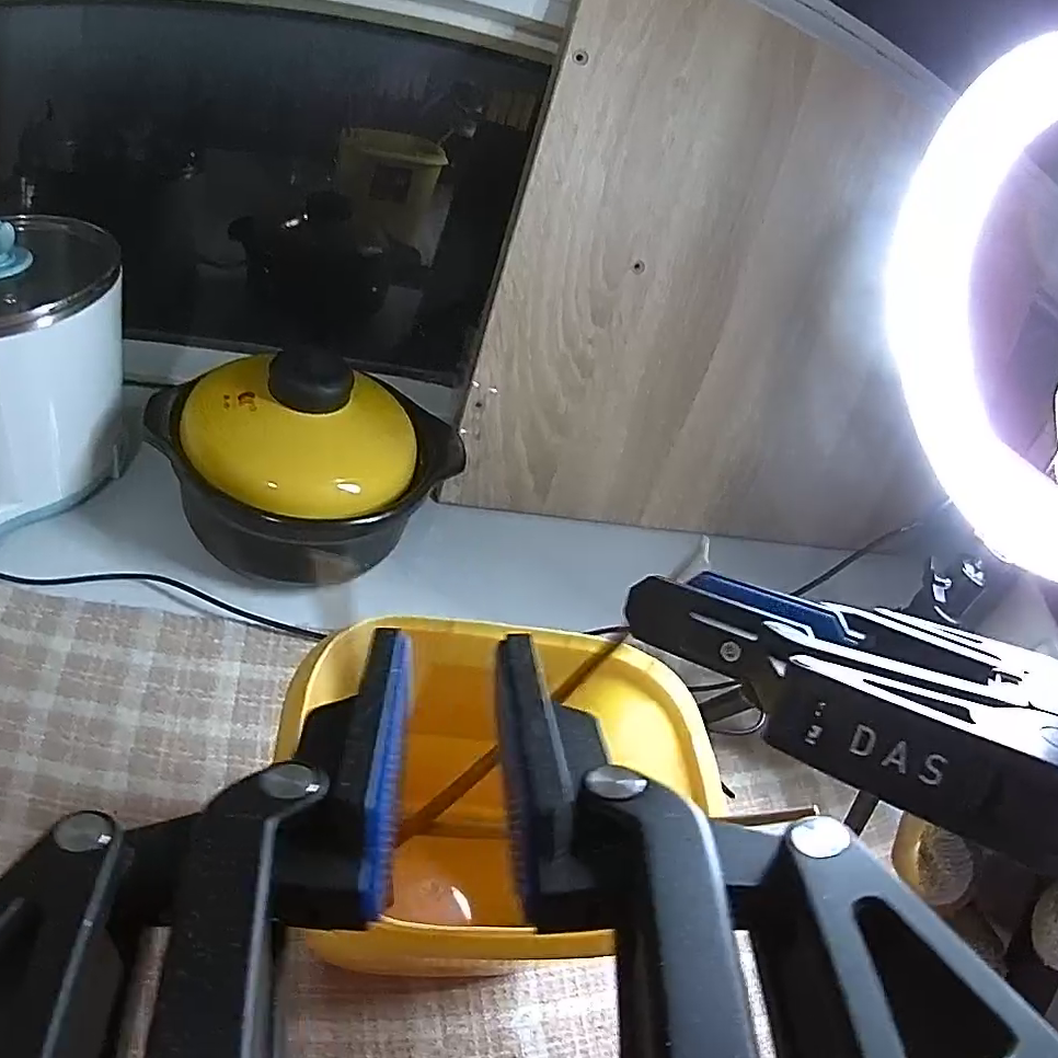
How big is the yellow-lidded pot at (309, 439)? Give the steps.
Physical size ≈ 14.2 cm
Edges: (179, 434), (415, 434)
Apparent size = 415 - 179 = 236 px
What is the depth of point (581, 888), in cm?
6.7
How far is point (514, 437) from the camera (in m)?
0.48
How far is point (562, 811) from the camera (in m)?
0.08
